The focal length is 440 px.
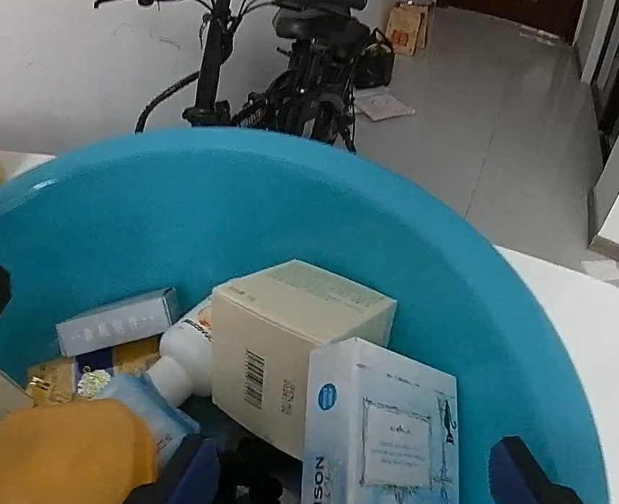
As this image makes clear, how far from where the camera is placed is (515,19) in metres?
3.14

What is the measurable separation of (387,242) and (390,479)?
99mm

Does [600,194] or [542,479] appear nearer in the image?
[542,479]

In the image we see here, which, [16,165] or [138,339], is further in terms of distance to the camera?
[16,165]

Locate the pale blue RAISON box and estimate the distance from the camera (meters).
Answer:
(381, 492), 0.113 meters

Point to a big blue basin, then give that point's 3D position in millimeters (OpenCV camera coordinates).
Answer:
(223,204), at (-45, -26, 230)

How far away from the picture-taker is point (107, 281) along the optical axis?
0.834ft

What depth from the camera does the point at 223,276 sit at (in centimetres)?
24.8

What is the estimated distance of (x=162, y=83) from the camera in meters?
1.09

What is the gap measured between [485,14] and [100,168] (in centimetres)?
398.7

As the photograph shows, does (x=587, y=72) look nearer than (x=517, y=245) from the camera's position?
No

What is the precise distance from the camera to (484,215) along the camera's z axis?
1443mm

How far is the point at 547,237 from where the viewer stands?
1372mm

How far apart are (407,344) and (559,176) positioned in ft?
5.87

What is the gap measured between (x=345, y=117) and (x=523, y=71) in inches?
64.80

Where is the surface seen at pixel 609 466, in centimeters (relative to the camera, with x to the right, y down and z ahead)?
(16.8, 11.5, 18.4)

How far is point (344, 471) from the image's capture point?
112 mm

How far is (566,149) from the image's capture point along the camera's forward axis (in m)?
1.78

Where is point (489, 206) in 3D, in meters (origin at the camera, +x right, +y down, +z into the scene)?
(0.633, -0.178, 1.479)
